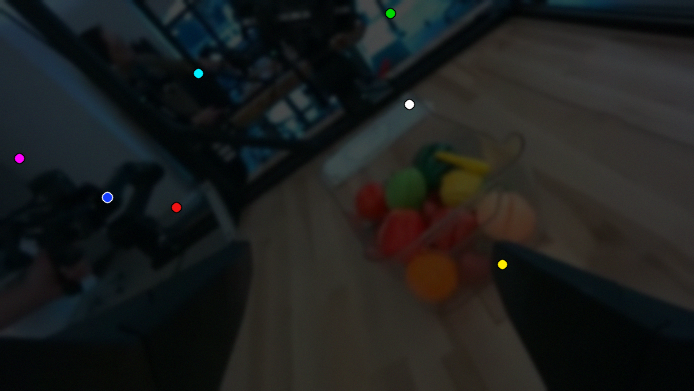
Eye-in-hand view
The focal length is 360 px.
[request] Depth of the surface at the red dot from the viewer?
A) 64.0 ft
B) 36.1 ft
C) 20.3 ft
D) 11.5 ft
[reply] D
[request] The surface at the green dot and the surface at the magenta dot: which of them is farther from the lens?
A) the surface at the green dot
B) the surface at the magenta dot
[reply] A
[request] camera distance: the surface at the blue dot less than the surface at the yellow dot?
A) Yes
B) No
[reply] B
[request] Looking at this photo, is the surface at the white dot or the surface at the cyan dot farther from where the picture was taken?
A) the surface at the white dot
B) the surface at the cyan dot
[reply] B
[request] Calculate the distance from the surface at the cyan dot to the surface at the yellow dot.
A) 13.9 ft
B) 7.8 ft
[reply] B
